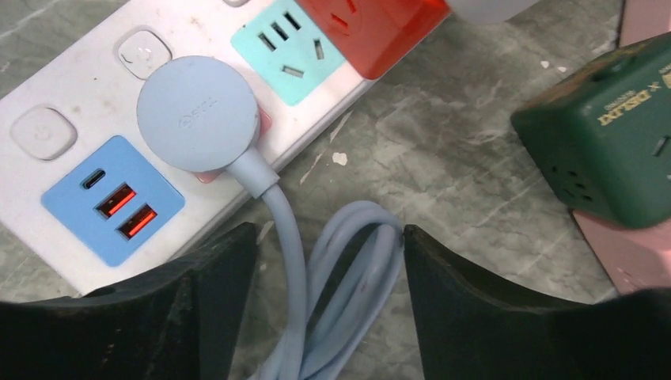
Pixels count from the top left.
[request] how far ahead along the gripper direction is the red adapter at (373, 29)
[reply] About 25 mm
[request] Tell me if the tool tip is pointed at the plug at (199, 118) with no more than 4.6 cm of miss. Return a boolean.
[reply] False
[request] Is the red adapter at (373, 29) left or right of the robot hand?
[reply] Right
